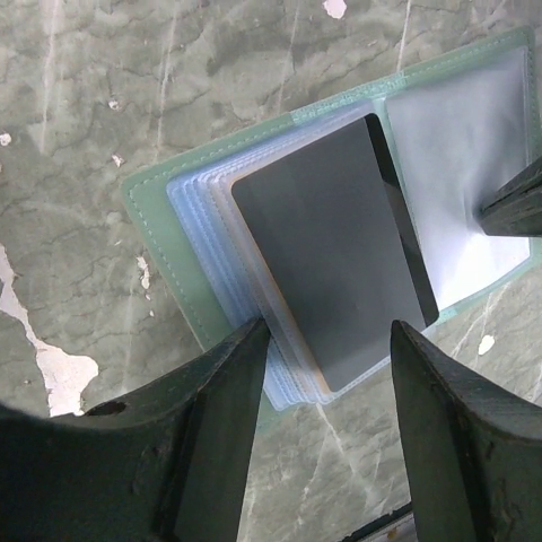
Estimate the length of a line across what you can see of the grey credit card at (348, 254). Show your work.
Physical size ≈ 5.5 cm
Edges: (279, 289), (410, 223)
Apparent size = √((410 - 279)² + (289 - 223)²) = 147 px
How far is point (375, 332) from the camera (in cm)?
16.8
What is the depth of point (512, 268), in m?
0.21
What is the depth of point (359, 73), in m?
0.15
